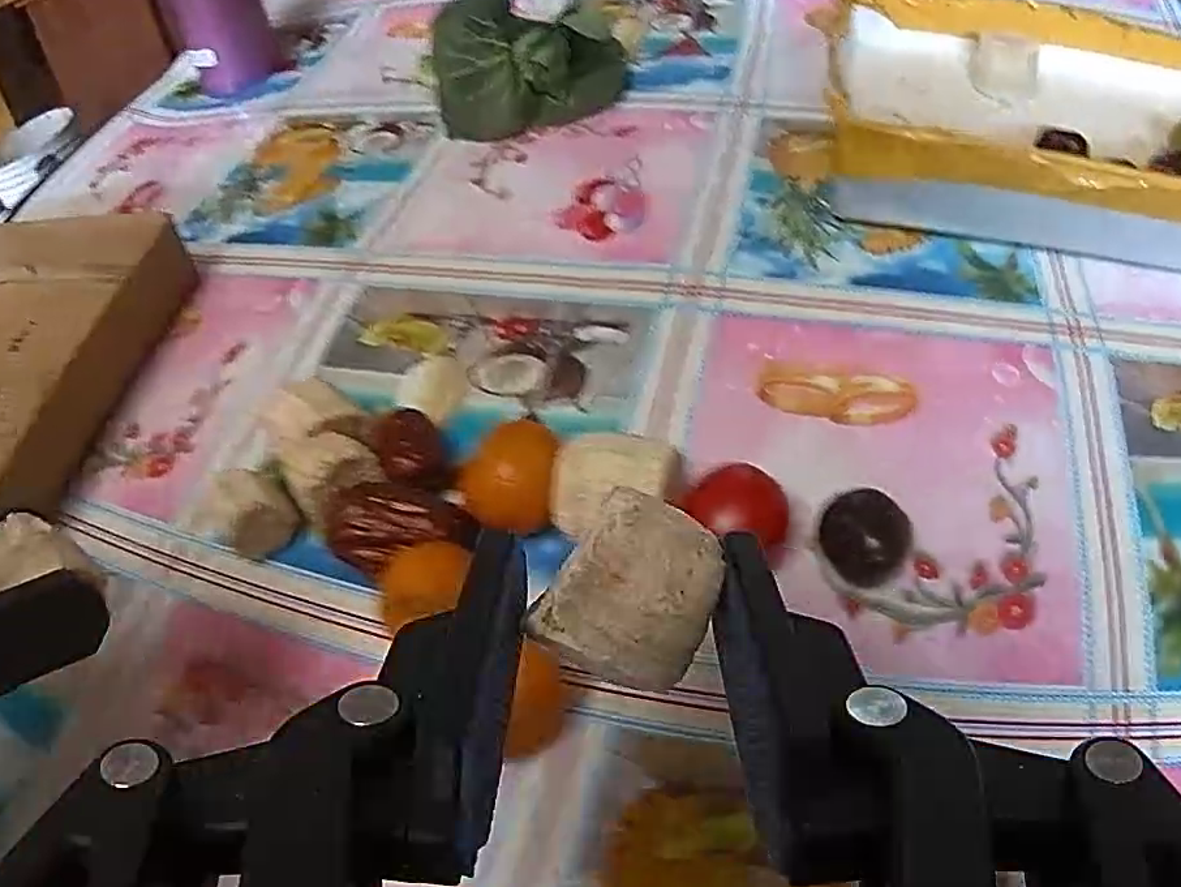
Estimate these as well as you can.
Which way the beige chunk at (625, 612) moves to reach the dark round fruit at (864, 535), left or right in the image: right.
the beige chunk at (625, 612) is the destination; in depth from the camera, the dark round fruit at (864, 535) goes closer
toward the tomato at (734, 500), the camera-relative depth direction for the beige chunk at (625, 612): farther
